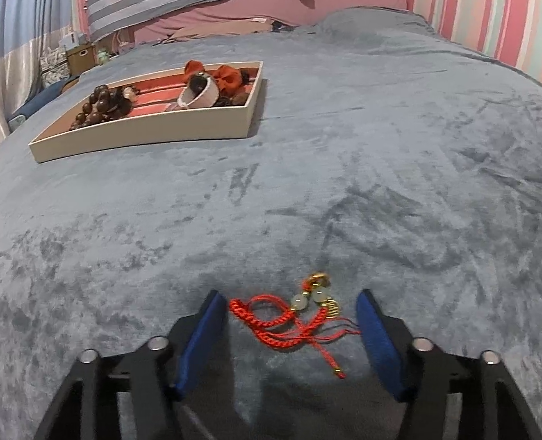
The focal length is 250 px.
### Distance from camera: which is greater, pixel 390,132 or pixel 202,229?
The more distant is pixel 390,132.

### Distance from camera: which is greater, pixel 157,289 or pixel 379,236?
The more distant is pixel 379,236.

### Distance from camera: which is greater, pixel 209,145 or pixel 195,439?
The more distant is pixel 209,145.

